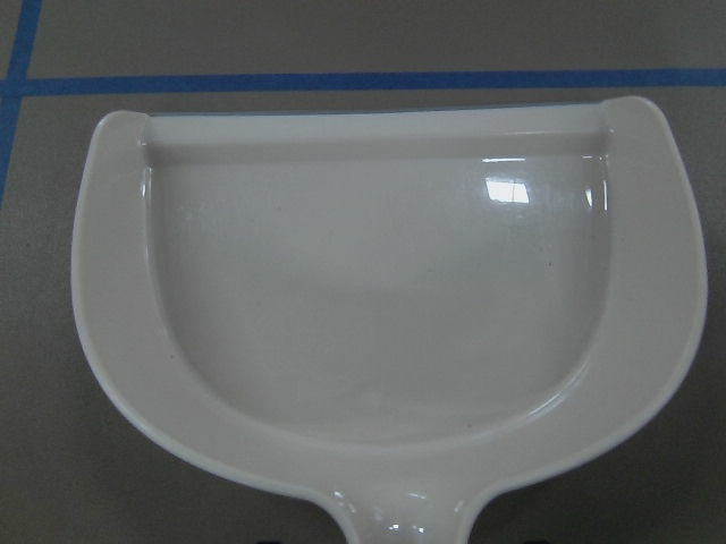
I want the depth gap: how far behind the spot at pixel column 615, row 457 is the spot at pixel column 574, row 67 (mm)?
Answer:
54
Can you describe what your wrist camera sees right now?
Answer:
A glossy white object with a shallow recessed face, one straight edge and a rounded opposite side fills most of the view. It narrows into a neck at the bottom of the image, and light reflects off its smooth surface. Behind it is a dull grey-brown surface marked with crossing blue lines.
Is the spot at pixel column 40, row 66 nearer to the camera than the spot at pixel column 165, row 400, or the other way round?
Answer:
spot at pixel column 165, row 400
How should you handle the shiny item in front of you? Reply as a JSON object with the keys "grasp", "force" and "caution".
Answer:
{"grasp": "hold it by the narrow neck or a raised rim", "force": "gentle but firm", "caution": "the smooth surface may be slippery, so move slowly and avoid knocking it"}
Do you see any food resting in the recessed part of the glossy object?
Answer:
No, it's empty.
How far away does the spot at pixel column 594, row 90 sit from the point where this was shot (mm)?
Answer:
255
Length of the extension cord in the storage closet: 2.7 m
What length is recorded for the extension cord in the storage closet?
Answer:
2.7 m
How far is the spot at pixel column 594, row 90 from the empty pan @ column 374, row 317 (mm)?
Answer:
156
